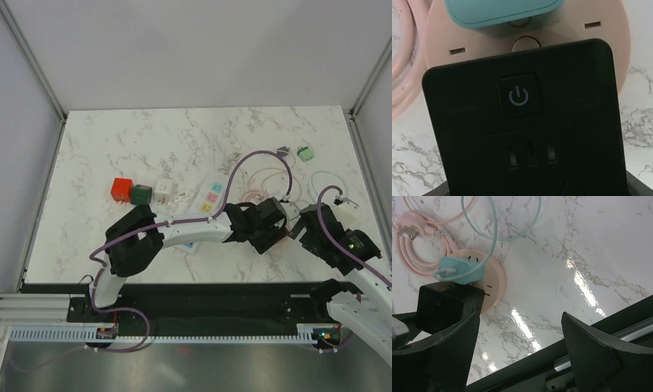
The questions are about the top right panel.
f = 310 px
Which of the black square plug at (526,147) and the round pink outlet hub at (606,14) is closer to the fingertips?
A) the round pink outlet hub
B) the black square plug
B
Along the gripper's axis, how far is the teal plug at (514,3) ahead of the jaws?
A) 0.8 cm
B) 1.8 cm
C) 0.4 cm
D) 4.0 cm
B
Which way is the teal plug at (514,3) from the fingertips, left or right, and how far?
left: 0.9 cm
